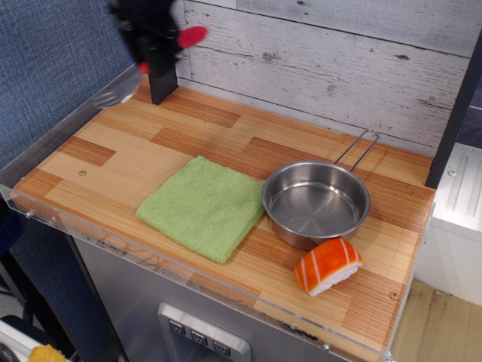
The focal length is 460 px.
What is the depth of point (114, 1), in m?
0.399
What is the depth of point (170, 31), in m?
0.373
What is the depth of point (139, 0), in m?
0.371
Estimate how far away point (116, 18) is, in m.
0.410
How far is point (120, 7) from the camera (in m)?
0.387
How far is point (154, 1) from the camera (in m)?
0.383
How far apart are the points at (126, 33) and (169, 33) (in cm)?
6.6
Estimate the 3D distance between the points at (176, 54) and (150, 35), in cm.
3.1
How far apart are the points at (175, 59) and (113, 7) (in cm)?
8.8
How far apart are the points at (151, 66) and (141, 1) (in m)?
0.062
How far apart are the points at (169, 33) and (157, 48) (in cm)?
3.1
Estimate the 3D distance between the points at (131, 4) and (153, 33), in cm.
2.9
